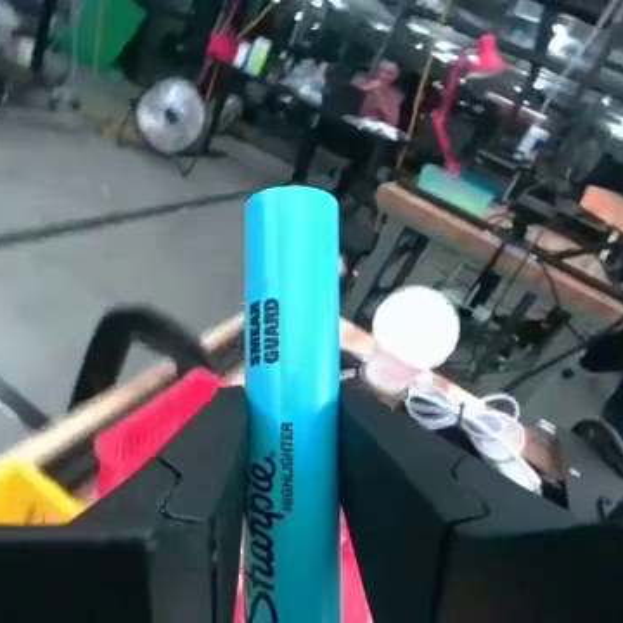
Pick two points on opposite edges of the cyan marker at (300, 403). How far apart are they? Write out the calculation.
True size ≈ 1.6 cm
Edges: (248, 404), (338, 403)
Size in pixels = √((338 - 248)² + (404 - 403)²) = 90 px
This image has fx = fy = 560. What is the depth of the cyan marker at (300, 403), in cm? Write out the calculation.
Distance = focal length × true size / size in pixels = 560 × 1.6 / 90 = 10.0 cm
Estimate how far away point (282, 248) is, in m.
0.10
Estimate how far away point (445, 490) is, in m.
0.07
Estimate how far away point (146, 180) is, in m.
3.53
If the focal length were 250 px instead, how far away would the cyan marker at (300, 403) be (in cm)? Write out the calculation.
Distance = focal length × true size / size in pixels = 250 × 1.6 / 90 = 4.4 cm
